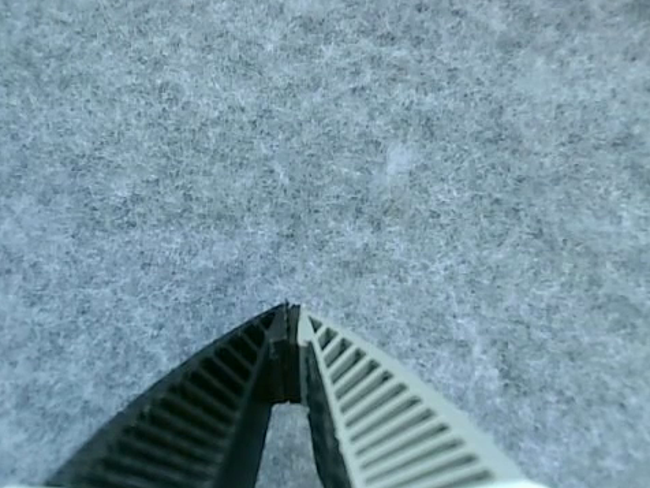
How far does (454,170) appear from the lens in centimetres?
12.9

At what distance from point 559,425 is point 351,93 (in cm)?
7.9

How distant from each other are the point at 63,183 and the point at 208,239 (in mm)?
34

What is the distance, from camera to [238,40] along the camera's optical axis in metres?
0.131

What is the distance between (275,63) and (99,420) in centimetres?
8.3

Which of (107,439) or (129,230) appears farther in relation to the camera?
(129,230)

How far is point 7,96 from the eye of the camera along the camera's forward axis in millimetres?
132

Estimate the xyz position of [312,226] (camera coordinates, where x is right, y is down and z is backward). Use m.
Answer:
(-0.003, -0.004, -0.129)

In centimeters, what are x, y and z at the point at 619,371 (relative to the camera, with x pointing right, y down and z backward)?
(5.9, 2.5, -12.6)

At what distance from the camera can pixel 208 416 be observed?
0.097 meters

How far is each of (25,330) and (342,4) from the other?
0.096 meters

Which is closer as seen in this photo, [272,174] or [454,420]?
[454,420]

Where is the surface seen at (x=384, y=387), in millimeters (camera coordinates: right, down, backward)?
(9, 23, -100)

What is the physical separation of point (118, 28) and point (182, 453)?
0.298 ft

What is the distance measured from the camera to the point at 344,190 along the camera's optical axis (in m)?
0.129

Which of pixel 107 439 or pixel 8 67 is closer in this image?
pixel 107 439

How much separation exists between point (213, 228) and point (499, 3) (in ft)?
0.252

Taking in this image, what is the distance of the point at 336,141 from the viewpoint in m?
0.130

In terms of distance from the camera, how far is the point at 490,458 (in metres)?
0.086

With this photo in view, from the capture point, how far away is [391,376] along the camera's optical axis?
4.01 inches

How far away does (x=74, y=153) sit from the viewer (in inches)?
5.17
